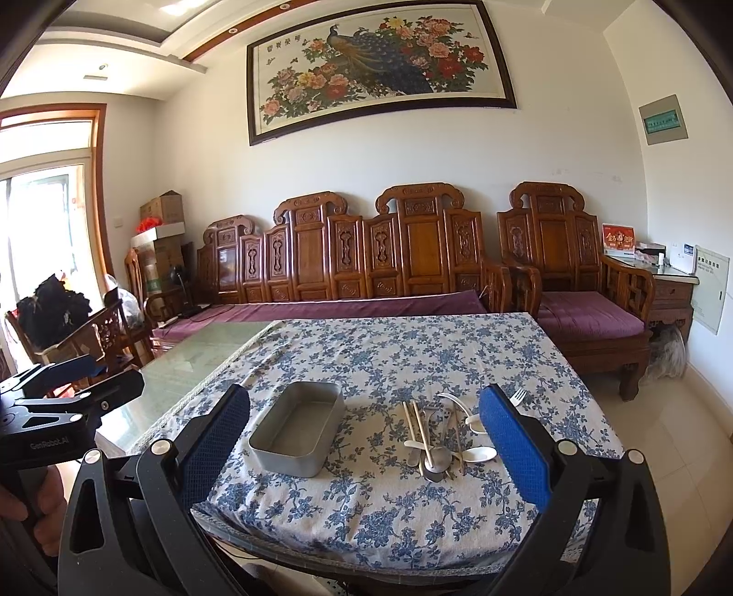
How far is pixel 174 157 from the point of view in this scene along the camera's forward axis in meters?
1.839

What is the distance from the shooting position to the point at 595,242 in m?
1.266

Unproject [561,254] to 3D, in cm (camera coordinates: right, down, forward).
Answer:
(115.6, -32.5, 134.6)

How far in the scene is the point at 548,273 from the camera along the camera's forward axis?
4.535ft

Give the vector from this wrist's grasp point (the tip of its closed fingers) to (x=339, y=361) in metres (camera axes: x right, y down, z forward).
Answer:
(-0.070, 0.103, 0.627)

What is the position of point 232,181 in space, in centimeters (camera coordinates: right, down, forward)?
(-100.2, -96.5, 180.4)

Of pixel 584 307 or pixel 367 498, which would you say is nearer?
pixel 367 498

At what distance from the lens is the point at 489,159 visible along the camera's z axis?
138.7 centimetres

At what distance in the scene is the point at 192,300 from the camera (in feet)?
6.366

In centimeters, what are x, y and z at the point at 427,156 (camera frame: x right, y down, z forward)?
(37.0, -90.9, 147.7)

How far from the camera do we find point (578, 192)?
1.250m

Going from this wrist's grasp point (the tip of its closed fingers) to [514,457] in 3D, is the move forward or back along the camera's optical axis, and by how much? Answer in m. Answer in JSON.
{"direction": "back", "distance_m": 0.050}

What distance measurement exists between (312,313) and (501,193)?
1.303 meters

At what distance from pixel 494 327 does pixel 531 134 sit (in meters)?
1.347

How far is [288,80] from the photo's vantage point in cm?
144.0

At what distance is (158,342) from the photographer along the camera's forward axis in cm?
151.9

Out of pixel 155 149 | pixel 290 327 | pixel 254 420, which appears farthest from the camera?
pixel 155 149

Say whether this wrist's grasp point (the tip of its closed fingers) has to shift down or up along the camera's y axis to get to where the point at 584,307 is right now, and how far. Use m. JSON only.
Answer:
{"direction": "up", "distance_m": 0.044}

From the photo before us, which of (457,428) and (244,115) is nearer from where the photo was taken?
(457,428)

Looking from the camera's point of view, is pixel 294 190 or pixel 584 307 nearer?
pixel 584 307

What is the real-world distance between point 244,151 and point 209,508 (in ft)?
6.959

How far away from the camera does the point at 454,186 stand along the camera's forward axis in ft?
4.903

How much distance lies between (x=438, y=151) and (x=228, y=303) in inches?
70.29

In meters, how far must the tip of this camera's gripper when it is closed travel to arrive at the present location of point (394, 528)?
0.301

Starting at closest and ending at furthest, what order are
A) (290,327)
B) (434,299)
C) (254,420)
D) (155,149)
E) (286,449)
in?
(286,449), (254,420), (290,327), (434,299), (155,149)

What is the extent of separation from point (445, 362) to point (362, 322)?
38.5 centimetres

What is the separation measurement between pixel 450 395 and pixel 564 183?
1.617m
